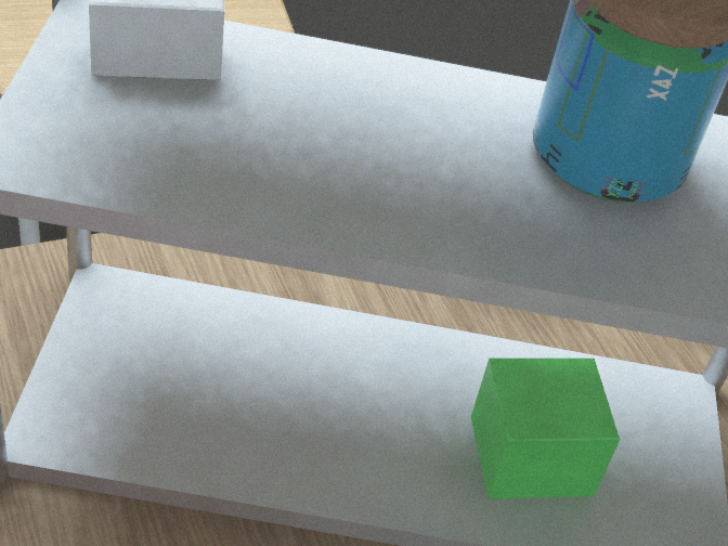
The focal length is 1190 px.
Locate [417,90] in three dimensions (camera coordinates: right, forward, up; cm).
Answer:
(2.8, 61.3, 9.4)

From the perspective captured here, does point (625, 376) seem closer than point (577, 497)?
No

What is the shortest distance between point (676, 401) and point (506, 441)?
163 millimetres

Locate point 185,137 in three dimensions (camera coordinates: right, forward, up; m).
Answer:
(-0.084, 0.562, 0.064)

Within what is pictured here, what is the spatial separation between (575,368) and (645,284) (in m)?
0.164

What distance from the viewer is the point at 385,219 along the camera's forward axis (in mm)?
539

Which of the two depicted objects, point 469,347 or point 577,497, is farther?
point 469,347

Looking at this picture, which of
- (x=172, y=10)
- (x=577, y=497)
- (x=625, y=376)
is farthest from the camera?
(x=625, y=376)

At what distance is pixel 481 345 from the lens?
2.521ft

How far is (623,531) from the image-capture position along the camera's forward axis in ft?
2.228

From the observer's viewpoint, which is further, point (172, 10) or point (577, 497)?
point (577, 497)

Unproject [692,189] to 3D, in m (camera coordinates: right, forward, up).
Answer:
(0.163, 0.585, 0.042)

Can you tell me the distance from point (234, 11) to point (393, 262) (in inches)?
54.20

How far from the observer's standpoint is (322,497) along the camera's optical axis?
0.670 metres

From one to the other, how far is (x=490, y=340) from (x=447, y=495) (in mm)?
128

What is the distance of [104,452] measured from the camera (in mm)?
673

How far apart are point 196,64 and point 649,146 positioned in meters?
0.222

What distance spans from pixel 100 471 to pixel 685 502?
34.0 centimetres

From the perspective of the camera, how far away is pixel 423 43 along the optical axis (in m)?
2.654

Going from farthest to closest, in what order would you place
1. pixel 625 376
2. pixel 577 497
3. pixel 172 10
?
1. pixel 625 376
2. pixel 577 497
3. pixel 172 10

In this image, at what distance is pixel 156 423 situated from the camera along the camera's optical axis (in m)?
0.692

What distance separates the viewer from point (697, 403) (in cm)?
75.6

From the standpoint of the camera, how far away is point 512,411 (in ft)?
2.160
